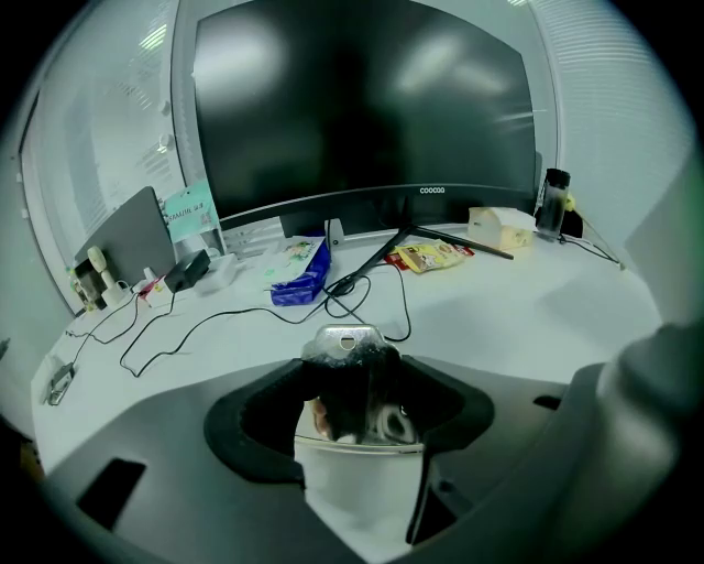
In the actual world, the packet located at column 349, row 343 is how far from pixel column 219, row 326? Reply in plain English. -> The direct distance between the packet located at column 349, row 343 and pixel column 219, row 326 works out to 0.186 m.
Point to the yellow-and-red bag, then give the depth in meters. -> column 431, row 257, 0.242 m
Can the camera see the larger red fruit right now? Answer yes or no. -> No.
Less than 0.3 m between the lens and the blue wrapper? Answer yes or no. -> Yes.
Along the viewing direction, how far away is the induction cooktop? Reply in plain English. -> I don't see any induction cooktop in this image.
